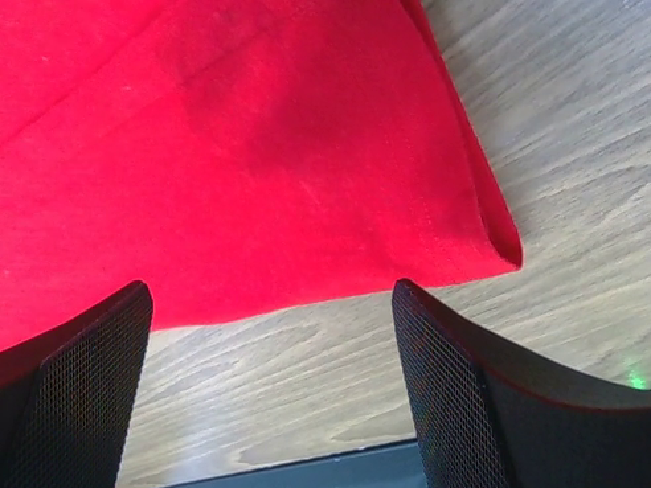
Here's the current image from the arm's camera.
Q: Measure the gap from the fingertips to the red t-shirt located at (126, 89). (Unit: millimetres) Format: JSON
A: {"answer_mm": 82}
